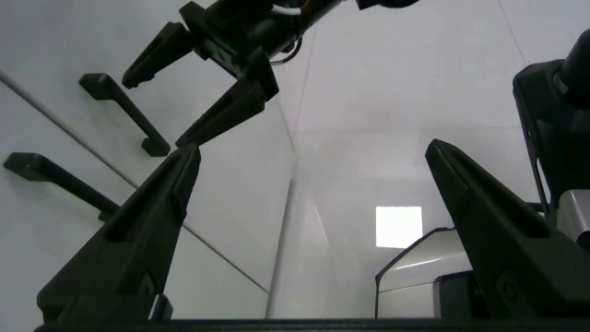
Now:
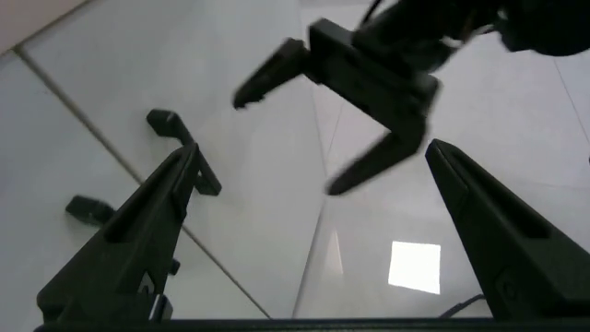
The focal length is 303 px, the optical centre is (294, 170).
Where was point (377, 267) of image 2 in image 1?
[362, 233]
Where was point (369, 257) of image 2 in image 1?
[353, 225]
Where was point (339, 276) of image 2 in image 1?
[326, 245]
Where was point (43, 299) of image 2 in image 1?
on the gripper
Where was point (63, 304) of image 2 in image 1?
on the gripper
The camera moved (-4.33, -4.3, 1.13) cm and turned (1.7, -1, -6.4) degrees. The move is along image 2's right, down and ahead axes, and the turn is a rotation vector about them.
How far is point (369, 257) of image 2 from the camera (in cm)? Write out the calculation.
Same point in image 1: (353, 225)
Lens distortion: small
Corrected for the turn = (353, 225) rotated by (-1.7, 1, 6.4) degrees = (352, 241)
Disparity in x = 352 - 369 = -17 px
Pixels from centre = 352 - 294 = 58 px
Depth = (focal length · move right - pixels from centre · move ahead) / disparity = (303 · (-4.33) - 58 · 1.13) / (-17) = (-1311.99 - 65.54) / (-17) = -1377.53 / (-17) = 81.0 cm
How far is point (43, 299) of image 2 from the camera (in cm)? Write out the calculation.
Same point in image 1: it moves with the camera, so can't triangulate
Depth by eye ≈ 6.5 cm
